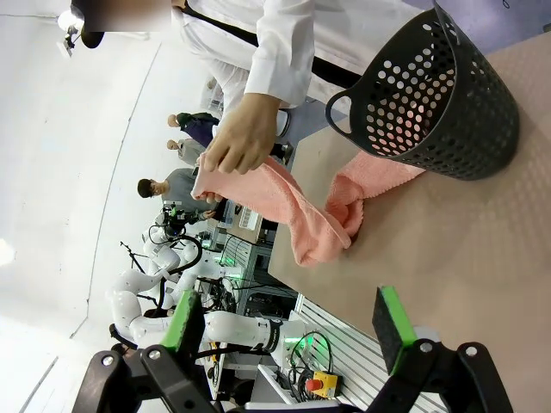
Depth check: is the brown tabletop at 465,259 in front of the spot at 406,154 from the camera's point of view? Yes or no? No
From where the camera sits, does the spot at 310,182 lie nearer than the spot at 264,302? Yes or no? Yes
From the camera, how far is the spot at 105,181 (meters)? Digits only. 3.58
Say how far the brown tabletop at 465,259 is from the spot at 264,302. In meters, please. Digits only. 2.17
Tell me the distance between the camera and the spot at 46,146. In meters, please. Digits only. 3.24
